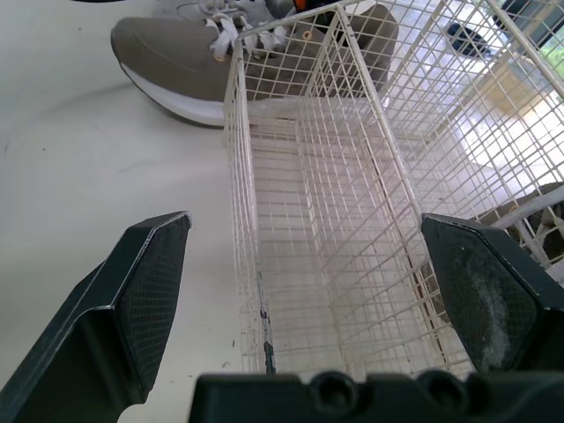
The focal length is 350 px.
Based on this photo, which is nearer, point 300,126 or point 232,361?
point 232,361

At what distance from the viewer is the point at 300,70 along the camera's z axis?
275 mm

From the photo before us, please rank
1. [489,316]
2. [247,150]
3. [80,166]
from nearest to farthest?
1. [489,316]
2. [247,150]
3. [80,166]

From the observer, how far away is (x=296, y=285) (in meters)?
0.232

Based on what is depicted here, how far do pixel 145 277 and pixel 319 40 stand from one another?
0.248 m

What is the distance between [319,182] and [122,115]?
171mm

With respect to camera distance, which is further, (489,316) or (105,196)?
(105,196)

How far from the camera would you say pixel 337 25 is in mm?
240

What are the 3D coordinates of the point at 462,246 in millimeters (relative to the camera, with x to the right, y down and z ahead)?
(42, 7, 80)

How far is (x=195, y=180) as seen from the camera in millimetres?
262

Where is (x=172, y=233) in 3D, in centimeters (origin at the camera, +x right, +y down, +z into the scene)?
(-2.8, 0.5, 8.7)

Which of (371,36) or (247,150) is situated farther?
(371,36)

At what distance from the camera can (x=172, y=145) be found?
0.273 metres

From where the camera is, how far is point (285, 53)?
0.839ft

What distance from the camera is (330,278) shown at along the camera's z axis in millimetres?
242

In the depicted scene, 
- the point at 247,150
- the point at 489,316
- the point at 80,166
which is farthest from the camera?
the point at 80,166

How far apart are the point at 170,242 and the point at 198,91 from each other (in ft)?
0.774

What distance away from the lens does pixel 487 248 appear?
0.234 ft

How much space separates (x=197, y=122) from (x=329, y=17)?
13.2cm

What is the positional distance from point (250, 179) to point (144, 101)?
0.181 m

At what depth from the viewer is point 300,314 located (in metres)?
0.222

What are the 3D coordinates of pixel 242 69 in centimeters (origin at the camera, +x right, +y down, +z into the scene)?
(-2.5, -9.4, 22.1)

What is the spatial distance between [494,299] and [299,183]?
0.726 feet
